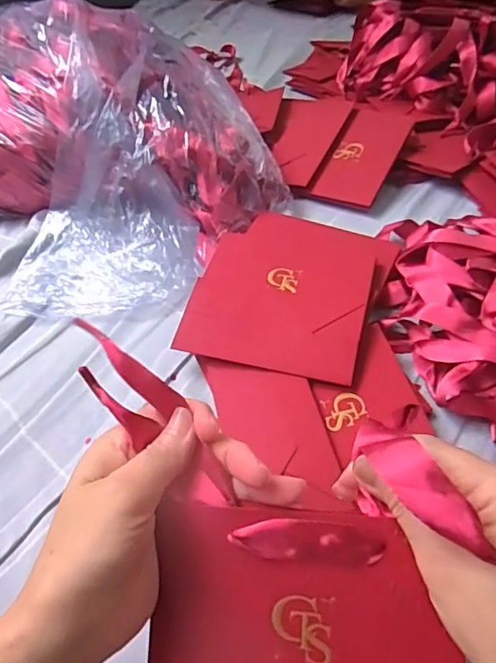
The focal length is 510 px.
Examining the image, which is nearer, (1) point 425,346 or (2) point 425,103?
(1) point 425,346

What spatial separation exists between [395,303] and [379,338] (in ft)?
0.209

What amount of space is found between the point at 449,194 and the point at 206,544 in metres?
0.479

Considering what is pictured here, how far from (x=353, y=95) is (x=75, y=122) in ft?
1.298

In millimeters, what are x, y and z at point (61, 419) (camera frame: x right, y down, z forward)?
(-144, 68, 380)

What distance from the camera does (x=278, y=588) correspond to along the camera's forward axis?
0.227 metres

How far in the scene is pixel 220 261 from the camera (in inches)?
17.79

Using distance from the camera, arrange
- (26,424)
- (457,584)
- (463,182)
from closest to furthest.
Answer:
(457,584)
(26,424)
(463,182)

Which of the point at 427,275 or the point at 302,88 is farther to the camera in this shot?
the point at 302,88

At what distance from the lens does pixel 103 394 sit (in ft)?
0.776

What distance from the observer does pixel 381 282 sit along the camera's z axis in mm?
439

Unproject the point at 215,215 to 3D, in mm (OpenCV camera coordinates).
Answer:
(-32, -111, 492)

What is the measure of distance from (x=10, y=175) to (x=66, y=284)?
0.147 meters

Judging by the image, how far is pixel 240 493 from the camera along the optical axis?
0.238 m

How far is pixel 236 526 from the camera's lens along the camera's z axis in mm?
229

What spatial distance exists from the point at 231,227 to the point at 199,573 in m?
0.336

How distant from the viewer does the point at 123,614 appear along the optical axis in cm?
20.9

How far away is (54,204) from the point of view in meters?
0.513

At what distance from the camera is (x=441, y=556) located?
20.4 centimetres

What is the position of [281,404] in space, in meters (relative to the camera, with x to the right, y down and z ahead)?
(0.023, 0.053, 0.367)

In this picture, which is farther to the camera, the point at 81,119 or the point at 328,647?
the point at 81,119

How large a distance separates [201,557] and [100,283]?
0.311 m

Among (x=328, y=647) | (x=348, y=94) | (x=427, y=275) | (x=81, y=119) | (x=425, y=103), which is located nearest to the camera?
(x=328, y=647)
